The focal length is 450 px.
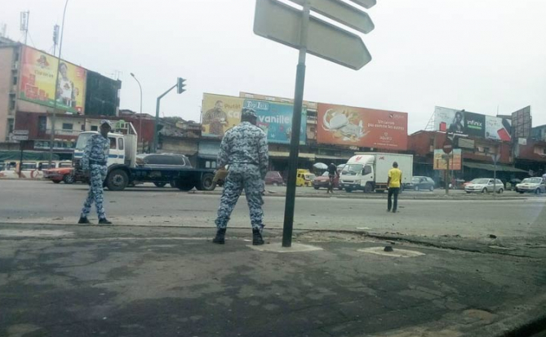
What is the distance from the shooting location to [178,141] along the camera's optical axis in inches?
1783

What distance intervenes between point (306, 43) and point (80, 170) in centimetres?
1513

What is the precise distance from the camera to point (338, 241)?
244 inches

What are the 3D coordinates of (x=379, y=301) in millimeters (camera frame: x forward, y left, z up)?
(3466, -827, -1029)

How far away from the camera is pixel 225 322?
9.23 ft

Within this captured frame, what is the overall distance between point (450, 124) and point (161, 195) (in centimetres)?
4861

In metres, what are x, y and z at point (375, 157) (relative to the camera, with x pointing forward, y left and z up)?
(30.64, -7.00, 0.79)

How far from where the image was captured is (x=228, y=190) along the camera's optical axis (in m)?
5.14

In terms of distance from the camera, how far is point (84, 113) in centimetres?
5136

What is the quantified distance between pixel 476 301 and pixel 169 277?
2530 millimetres

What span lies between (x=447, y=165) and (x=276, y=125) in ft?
87.0

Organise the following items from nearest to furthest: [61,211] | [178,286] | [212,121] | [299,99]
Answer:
1. [178,286]
2. [299,99]
3. [61,211]
4. [212,121]

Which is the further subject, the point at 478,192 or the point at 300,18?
the point at 478,192

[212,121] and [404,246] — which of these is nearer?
[404,246]

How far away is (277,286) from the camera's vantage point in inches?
141

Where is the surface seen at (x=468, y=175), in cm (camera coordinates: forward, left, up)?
(5411, -2360, -89)

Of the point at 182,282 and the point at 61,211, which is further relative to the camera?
the point at 61,211

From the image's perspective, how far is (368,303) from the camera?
340 cm

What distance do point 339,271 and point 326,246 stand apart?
1.41 metres

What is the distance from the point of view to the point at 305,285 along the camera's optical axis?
3698mm

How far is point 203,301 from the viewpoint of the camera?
311 centimetres

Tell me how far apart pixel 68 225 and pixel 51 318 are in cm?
415

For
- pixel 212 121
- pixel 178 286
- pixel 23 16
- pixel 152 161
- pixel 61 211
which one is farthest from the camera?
pixel 212 121
